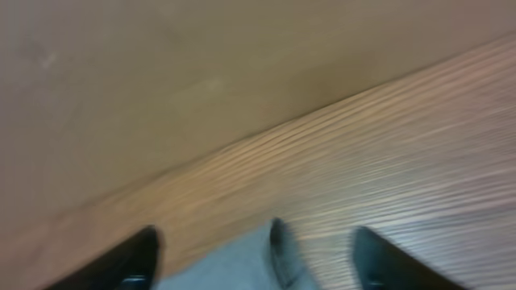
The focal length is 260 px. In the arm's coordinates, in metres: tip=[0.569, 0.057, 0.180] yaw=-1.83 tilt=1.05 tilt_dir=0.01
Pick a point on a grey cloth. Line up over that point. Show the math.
Grey cloth: pixel (256, 263)
Spot straight below the gripper: (342, 280)
Offset right in the picture ≈ -0.087 m
Offset up in the picture ≈ 0.020 m
Picture right, in the arm's axes = (cos(yaw), sin(yaw)) = (cos(-1.83), sin(-1.83)) = (-0.256, -0.967)
Picture up, in the arm's axes = (-sin(yaw), cos(yaw)) = (0.967, -0.256)
Move = offset right × picture right + offset up × picture up = -0.087 × (-0.256, -0.967) + 0.020 × (0.967, -0.256) = (0.042, 0.079) m
Goal = tip + move = (0.569, 0.057) + (0.042, 0.079) = (0.611, 0.136) m
Distance to move = √(0.042² + 0.079²) = 0.089 m
Lined up before moving (within 0.02 m)? 0.089 ≥ 0.02, so no
